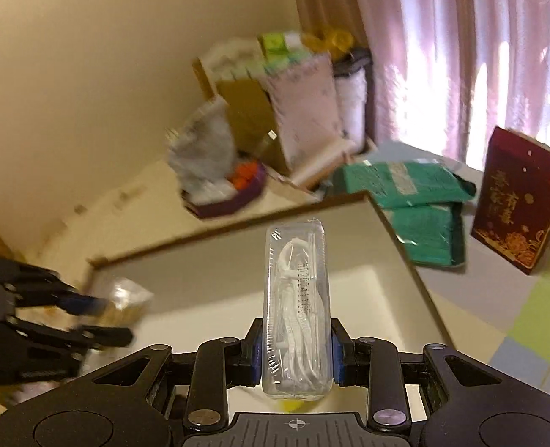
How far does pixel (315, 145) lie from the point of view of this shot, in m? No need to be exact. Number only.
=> 1.3
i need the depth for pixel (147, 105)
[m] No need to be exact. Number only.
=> 1.4
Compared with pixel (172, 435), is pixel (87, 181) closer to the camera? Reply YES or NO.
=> NO
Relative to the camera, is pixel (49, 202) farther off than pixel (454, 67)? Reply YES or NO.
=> YES
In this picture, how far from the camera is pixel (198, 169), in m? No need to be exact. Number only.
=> 1.1
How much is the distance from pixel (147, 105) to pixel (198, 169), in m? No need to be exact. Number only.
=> 0.6
